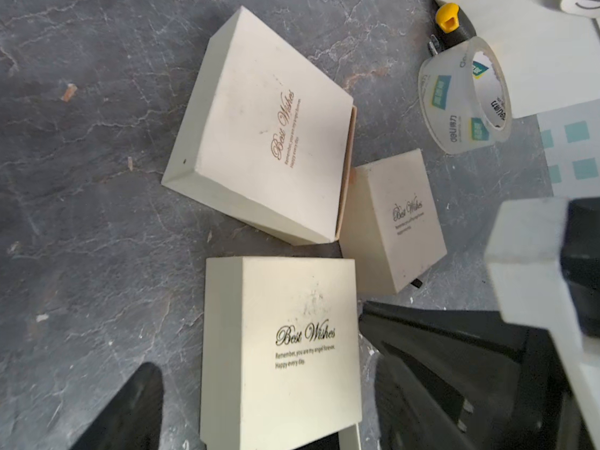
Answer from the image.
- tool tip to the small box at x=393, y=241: 16 cm
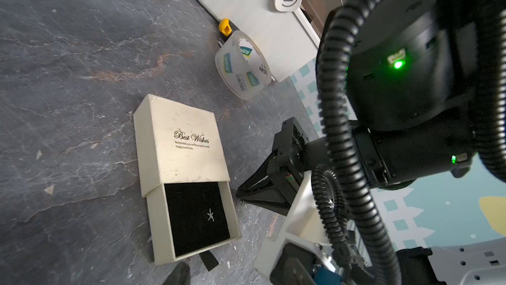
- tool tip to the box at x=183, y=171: 10 cm
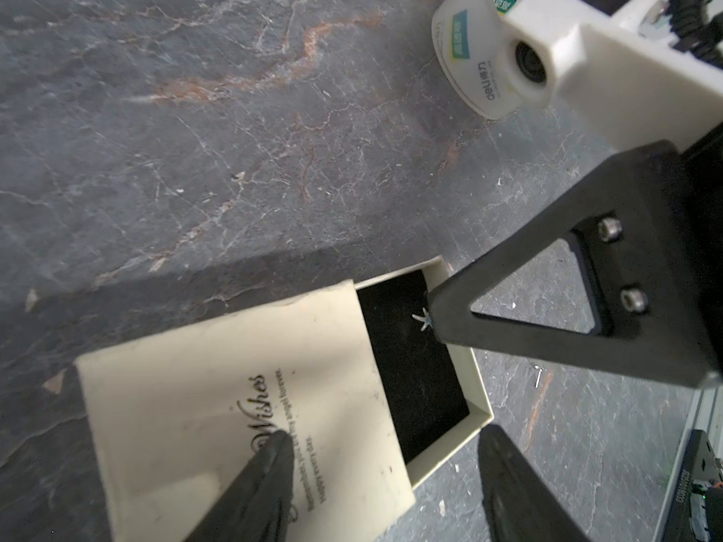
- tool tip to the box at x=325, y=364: 3 cm
